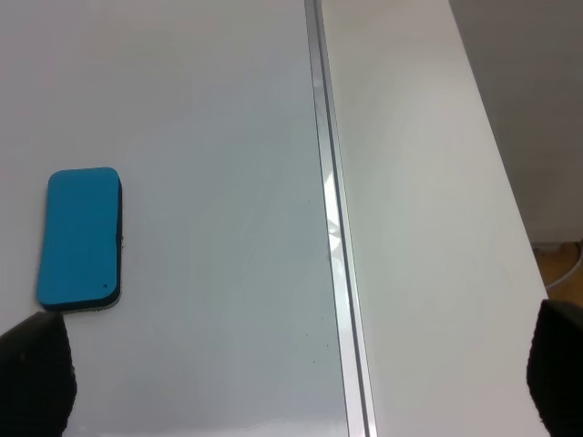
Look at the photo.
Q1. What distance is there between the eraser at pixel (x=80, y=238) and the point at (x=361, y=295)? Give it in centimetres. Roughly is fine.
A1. 23cm

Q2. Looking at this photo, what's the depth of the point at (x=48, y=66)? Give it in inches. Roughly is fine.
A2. 23in

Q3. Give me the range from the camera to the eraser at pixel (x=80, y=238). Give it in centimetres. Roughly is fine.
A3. 44cm

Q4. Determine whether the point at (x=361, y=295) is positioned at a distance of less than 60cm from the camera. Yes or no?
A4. yes

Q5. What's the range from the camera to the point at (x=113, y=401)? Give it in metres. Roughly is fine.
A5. 0.39m

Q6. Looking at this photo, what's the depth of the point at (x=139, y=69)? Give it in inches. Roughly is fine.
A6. 23in

